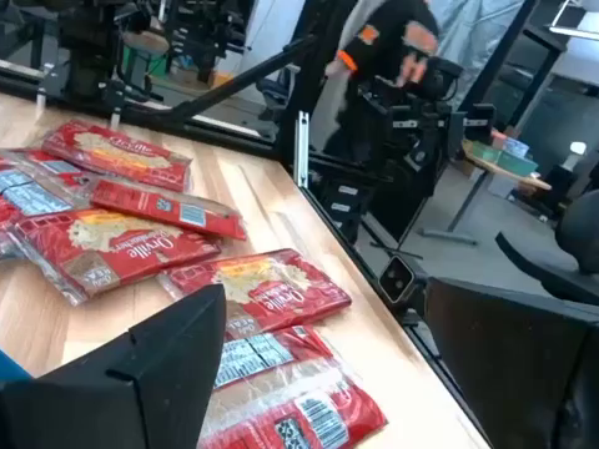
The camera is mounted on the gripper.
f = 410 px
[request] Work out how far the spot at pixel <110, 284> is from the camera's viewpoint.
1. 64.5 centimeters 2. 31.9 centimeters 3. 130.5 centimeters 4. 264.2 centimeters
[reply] 2
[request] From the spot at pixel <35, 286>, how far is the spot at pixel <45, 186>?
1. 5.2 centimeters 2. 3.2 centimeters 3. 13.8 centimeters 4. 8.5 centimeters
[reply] 3
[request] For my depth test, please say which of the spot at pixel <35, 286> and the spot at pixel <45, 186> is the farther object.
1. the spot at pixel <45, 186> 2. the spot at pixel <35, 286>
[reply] 1
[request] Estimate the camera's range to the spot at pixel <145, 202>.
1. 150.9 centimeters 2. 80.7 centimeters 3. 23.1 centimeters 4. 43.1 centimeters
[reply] 4
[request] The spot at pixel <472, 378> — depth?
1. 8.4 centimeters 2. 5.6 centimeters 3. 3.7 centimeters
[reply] 1
